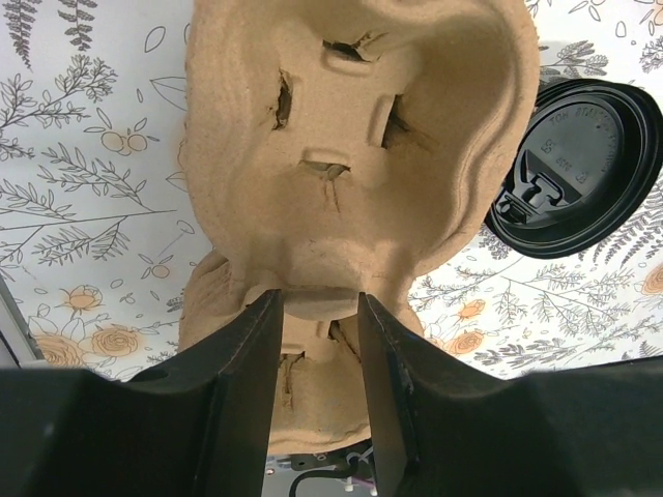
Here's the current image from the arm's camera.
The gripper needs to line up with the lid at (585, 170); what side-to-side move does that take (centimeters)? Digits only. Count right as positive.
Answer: +14.3
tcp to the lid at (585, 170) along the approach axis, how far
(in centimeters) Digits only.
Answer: 9.3
